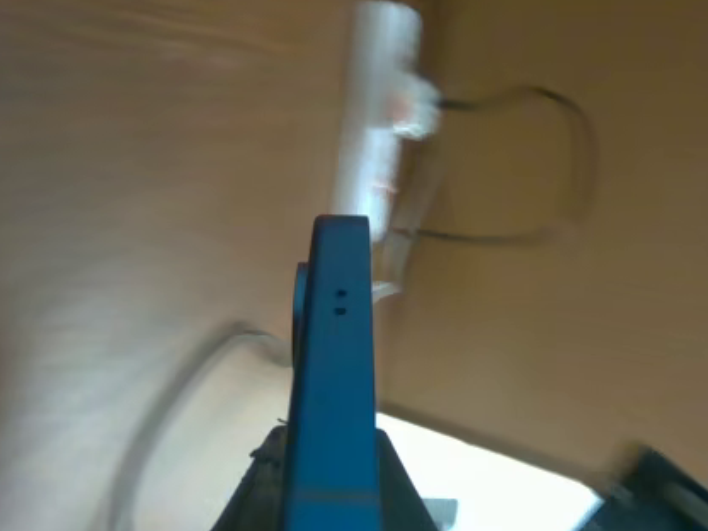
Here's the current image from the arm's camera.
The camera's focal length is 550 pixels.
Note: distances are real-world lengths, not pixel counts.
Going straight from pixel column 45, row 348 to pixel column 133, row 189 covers 7.0 cm.
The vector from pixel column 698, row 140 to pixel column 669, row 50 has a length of 12.7 cm.
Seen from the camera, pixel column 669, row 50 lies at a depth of 74.5 cm.
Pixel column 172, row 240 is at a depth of 25.7 cm.
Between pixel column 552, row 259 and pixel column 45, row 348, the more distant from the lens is pixel column 552, row 259.
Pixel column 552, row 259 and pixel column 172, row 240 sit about 71.9 cm from each other.
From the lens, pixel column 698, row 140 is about 75.3 cm away.
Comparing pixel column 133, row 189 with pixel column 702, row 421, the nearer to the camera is pixel column 133, row 189.
